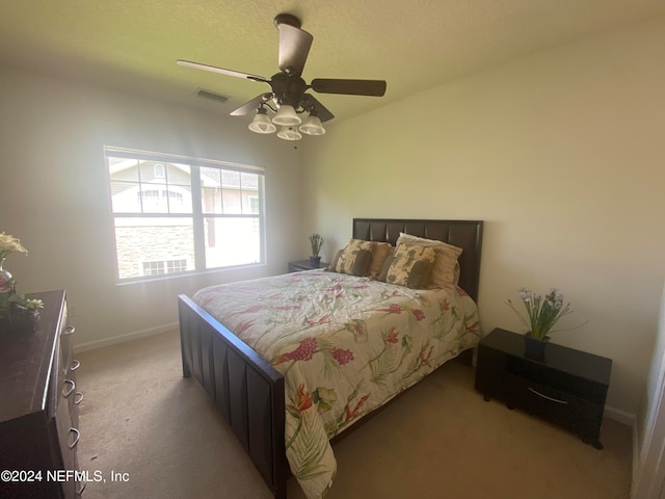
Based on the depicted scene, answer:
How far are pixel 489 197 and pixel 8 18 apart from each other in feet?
12.1

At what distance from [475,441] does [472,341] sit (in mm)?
904

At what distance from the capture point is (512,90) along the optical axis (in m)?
2.19

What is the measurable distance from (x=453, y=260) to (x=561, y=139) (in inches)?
46.9

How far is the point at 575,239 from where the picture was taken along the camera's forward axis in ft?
6.47

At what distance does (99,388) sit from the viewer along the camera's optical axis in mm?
2105

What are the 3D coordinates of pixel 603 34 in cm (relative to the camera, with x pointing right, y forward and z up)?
(183, 180, 145)

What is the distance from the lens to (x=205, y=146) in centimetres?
333

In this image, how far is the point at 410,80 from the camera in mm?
2510

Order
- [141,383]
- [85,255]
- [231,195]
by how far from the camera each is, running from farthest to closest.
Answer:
[231,195] → [85,255] → [141,383]

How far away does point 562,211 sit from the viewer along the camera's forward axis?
2016 mm

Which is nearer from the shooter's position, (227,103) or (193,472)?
(193,472)

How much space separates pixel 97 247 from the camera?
2725 mm

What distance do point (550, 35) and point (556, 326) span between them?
2111mm

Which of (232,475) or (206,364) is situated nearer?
(232,475)

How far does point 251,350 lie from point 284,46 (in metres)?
1.61

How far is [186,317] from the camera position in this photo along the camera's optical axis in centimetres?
204

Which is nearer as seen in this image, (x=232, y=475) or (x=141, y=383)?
(x=232, y=475)

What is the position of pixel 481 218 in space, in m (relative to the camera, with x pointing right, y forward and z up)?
(1.38, 2.46, 0.28)

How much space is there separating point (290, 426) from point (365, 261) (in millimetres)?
1849

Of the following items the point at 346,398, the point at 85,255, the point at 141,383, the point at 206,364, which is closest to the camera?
the point at 346,398

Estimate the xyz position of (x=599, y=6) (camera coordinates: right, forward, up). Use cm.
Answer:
(158, 158, 144)

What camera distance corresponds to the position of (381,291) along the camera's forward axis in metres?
2.21
